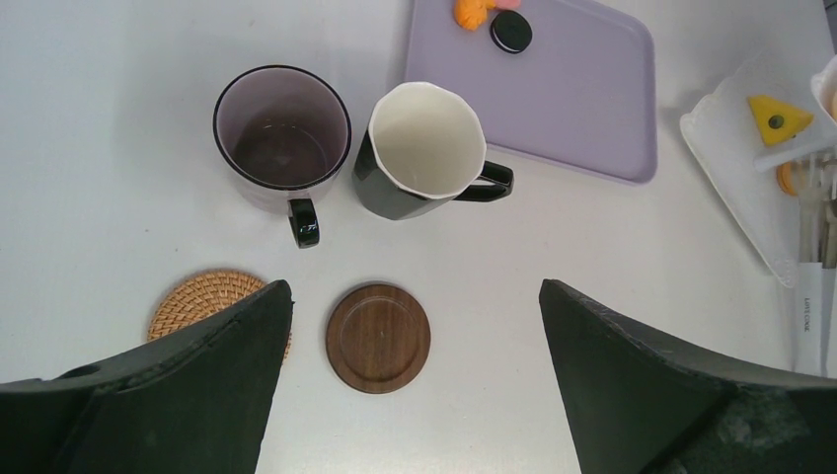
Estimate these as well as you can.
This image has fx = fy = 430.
Comparing the glossy round mauve mug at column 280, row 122 with the smooth dark wooden coaster at column 379, row 326, the object farther away from the gripper's fingertips is the glossy round mauve mug.
Seen from the camera, the offset of the lilac tray at column 559, row 98 from the glossy round mauve mug at column 280, row 122 is 27.1 centimeters right, 5.9 centimeters up and 11.5 centimeters forward.
